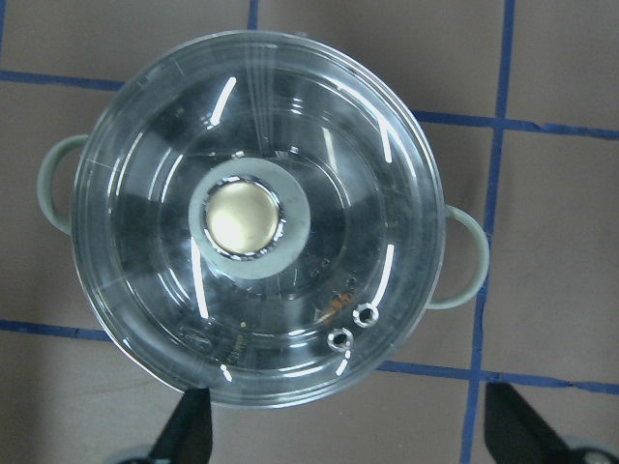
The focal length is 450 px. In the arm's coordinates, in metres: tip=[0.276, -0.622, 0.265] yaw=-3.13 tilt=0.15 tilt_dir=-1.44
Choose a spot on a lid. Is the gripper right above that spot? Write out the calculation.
Lid: pixel (319, 174)
Where the gripper would land: (334, 326)
Error right in the picture ≈ -0.008 m
Error up in the picture ≈ 0.113 m
Picture right, in the arm's axes = (cos(yaw), sin(yaw)) = (cos(-3.13), sin(-3.13)) = (-1.000, -0.012)
Picture up, in the arm's axes = (-sin(yaw), cos(yaw)) = (0.012, -1.000)
Move = error right · picture right + error up · picture up = -0.008 · (-1.000, -0.012) + 0.113 · (0.012, -1.000) = (0.009, -0.113) m
New position = tip + move = (0.276, -0.622) + (0.009, -0.113) = (0.285, -0.735) m
Distance to move = √(0.009² + (-0.113)²) = 0.113 m
Lined up (within 0.02 m)? 0.113 ≥ 0.02, so no
